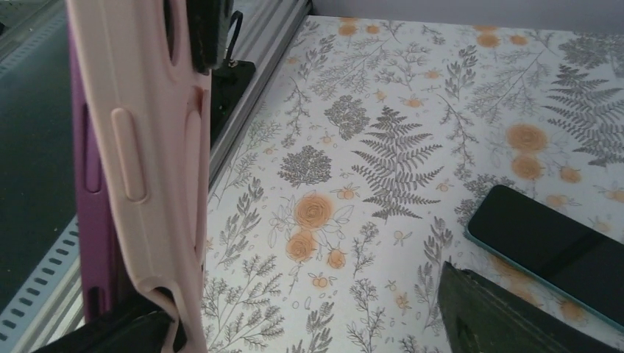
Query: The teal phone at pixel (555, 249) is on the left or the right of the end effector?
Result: right
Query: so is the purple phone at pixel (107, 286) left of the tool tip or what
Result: Yes.
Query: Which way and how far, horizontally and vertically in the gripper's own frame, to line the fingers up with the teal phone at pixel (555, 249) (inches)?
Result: right by 8.2 and down by 4.1
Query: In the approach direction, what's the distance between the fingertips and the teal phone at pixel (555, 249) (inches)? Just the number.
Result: 6.2
